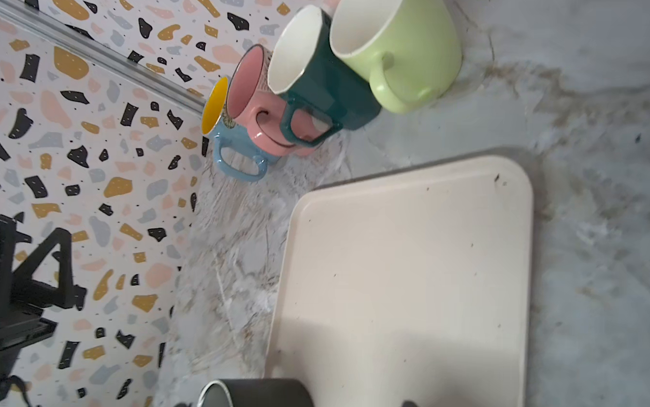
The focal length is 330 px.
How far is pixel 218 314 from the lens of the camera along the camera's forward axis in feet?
1.73

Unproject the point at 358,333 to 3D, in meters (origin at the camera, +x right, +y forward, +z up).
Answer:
(0.032, 0.309, -0.118)

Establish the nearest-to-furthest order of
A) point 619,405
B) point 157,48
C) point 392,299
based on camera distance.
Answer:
point 619,405, point 392,299, point 157,48

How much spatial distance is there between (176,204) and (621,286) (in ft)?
2.63

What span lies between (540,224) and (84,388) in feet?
2.71

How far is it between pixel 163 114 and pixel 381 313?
0.73 m

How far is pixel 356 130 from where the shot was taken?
40.5 cm

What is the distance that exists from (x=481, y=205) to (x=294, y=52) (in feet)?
0.78

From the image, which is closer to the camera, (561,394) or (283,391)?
(561,394)

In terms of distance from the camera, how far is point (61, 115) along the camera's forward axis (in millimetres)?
650

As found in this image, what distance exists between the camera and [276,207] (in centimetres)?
48.7

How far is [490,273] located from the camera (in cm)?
24.4

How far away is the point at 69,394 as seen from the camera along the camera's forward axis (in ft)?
1.94

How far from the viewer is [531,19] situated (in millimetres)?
289

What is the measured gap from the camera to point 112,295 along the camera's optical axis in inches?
26.28

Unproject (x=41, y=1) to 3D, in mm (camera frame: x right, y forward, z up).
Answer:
(-537, 600, 357)

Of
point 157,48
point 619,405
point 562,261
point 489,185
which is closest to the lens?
point 619,405

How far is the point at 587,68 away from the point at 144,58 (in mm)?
783

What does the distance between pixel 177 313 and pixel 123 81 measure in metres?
0.52

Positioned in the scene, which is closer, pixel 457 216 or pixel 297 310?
pixel 457 216

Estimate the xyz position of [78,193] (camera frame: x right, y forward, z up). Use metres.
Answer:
(-0.528, 0.652, 0.019)

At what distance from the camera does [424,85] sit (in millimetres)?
304

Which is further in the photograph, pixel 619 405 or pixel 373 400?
pixel 373 400
